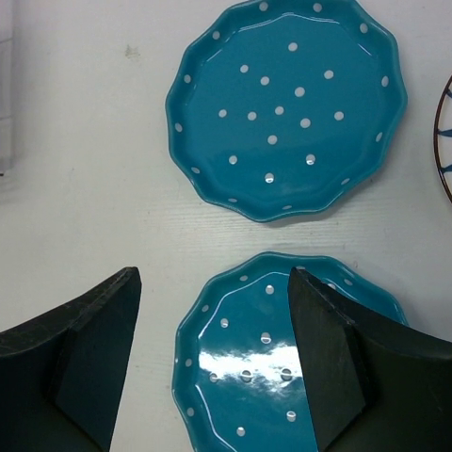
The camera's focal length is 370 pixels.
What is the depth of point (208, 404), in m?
0.313
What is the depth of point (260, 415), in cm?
29.9
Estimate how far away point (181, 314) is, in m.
0.339
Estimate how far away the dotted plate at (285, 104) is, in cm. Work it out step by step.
Real size ≈ 19.3 cm
Edges: (168, 118), (406, 98)
Apparent size = √((406 − 168)² + (118 − 98)²) = 239 px
Distance from the camera = focal length × real size / apparent size = 370 × 19.3 / 239 = 29.9 cm
